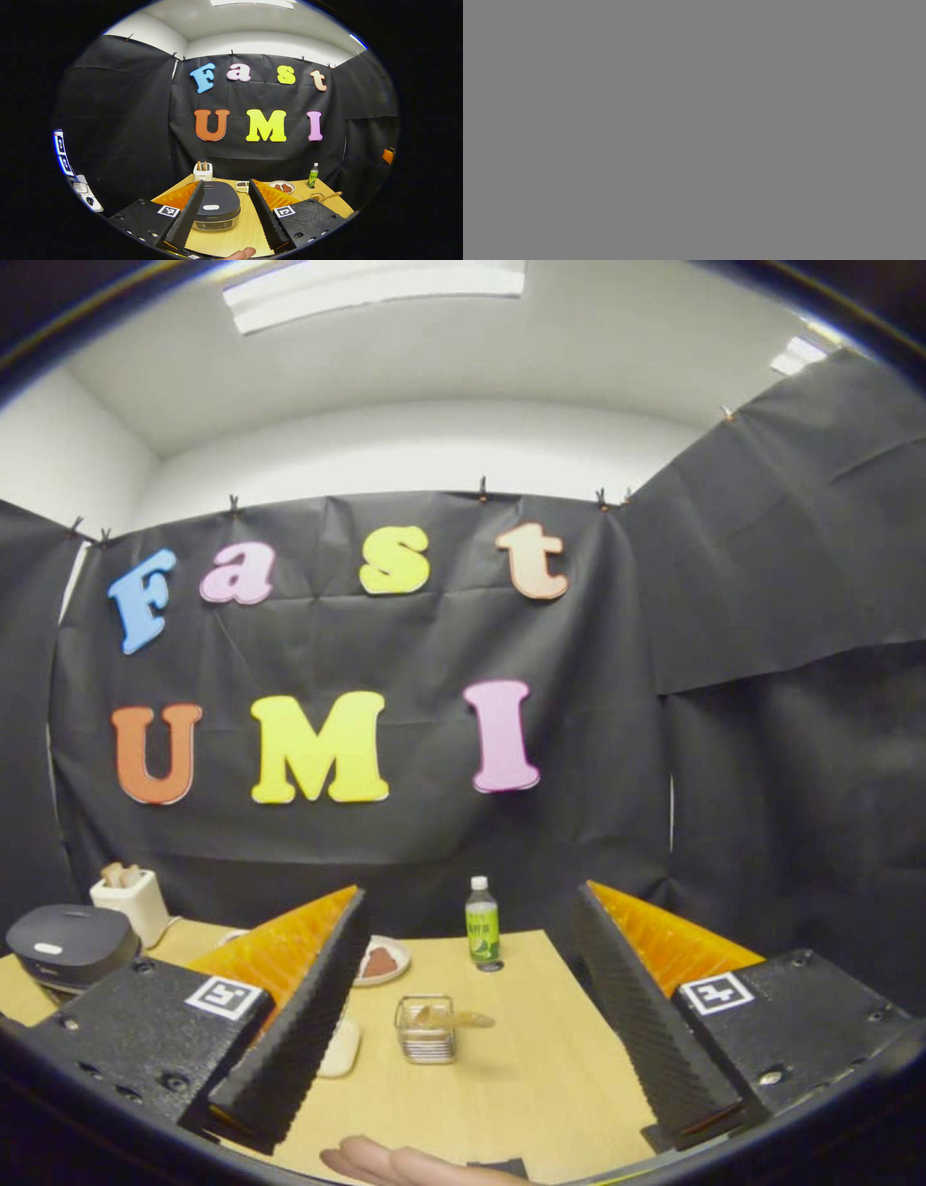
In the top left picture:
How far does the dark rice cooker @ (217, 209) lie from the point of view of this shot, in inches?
~10.6 inches.

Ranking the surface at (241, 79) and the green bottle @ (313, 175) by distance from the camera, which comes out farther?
The surface at (241, 79).

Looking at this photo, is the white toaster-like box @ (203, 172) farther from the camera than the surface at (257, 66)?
No.

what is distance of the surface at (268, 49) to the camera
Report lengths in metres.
~0.938 metres.

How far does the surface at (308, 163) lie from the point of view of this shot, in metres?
~0.852 metres.

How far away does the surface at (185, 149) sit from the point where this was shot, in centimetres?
~98.4 centimetres.

